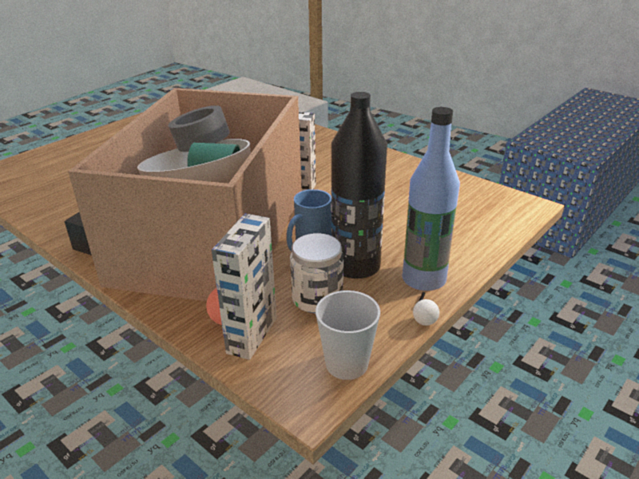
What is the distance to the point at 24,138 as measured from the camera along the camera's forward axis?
3576mm

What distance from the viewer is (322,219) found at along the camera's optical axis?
3.269 ft

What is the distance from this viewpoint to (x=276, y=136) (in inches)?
39.65

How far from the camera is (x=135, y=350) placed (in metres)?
2.019

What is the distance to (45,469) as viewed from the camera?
5.343 ft

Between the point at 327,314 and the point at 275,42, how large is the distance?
370.6 cm

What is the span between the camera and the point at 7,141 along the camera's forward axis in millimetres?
3539

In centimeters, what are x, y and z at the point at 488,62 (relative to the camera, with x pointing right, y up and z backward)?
(98.1, 102.8, -334.5)

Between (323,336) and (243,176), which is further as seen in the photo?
(243,176)

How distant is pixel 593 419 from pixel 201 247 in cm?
143.0

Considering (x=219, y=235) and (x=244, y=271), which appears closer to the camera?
(x=244, y=271)

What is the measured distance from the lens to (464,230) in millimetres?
1118

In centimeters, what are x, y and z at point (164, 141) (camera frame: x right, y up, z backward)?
(-30.5, 19.3, -113.7)

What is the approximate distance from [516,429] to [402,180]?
2.996ft

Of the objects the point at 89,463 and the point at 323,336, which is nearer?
the point at 323,336

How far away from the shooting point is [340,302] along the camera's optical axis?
812mm

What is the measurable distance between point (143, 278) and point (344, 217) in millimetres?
347

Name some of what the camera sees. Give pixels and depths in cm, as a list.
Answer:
- ball (426, 312): 86.9 cm
